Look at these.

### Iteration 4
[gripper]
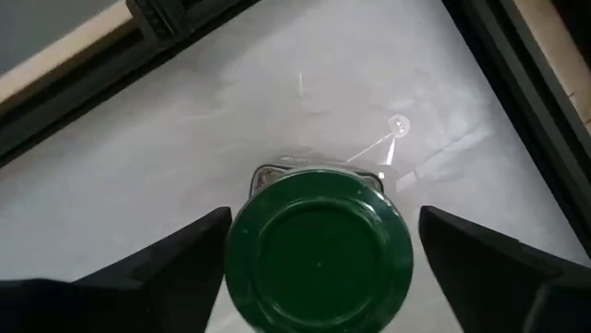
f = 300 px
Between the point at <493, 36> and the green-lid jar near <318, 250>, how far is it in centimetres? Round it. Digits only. 16
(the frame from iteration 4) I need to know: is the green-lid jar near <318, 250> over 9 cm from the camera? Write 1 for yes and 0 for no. 0
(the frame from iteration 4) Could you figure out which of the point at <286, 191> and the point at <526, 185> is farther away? point at <526, 185>

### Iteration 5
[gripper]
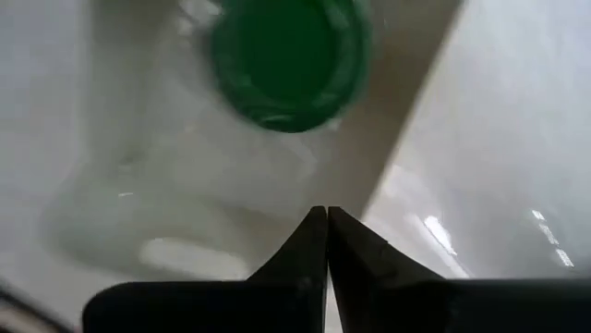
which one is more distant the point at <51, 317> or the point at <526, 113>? point at <51, 317>
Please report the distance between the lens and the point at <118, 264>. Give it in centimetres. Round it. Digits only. 25

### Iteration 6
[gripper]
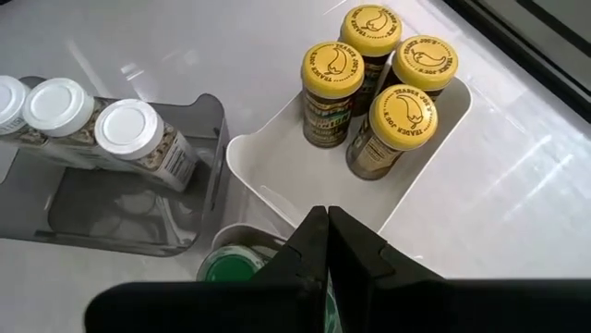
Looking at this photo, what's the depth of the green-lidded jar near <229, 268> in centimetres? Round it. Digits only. 19

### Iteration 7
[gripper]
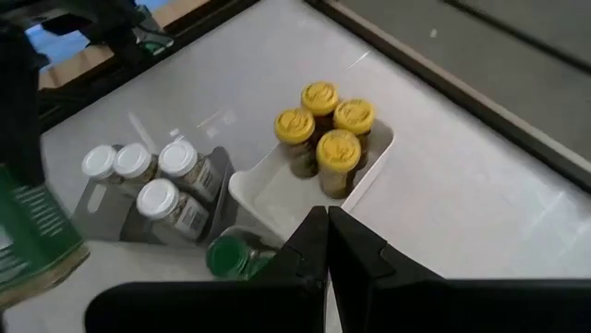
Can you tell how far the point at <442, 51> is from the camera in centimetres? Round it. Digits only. 166

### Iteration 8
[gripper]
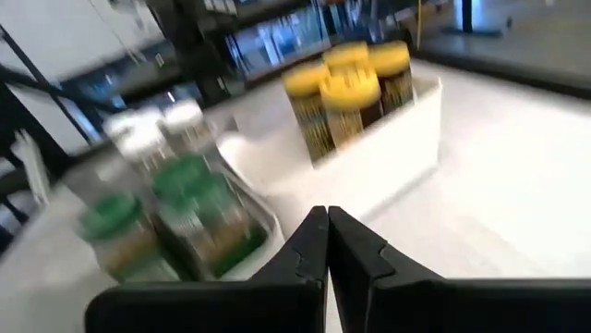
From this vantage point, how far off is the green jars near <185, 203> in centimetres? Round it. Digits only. 18
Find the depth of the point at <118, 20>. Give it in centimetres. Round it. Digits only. 247
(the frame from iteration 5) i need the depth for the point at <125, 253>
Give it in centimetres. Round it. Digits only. 25
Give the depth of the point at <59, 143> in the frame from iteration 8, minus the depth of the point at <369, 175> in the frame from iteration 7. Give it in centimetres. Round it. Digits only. 27
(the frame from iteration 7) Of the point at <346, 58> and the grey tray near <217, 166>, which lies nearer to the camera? grey tray near <217, 166>
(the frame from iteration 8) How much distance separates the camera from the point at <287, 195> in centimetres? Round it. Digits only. 21
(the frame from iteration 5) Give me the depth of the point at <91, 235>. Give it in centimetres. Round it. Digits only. 24
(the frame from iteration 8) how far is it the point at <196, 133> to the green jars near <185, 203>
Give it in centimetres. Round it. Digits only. 18
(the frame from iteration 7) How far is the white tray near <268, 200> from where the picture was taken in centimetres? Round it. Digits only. 45
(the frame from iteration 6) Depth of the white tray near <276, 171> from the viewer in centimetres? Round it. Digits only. 32
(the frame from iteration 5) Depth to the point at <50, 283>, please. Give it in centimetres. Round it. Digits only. 26
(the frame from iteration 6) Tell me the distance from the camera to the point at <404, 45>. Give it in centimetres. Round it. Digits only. 24
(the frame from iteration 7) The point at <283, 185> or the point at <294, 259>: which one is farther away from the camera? point at <283, 185>
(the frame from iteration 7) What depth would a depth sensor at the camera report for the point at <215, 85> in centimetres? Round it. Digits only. 58
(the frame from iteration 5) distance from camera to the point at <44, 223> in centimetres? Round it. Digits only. 24
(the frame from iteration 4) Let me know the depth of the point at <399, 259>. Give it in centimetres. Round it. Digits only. 7
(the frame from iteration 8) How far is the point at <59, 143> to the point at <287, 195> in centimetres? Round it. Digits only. 67
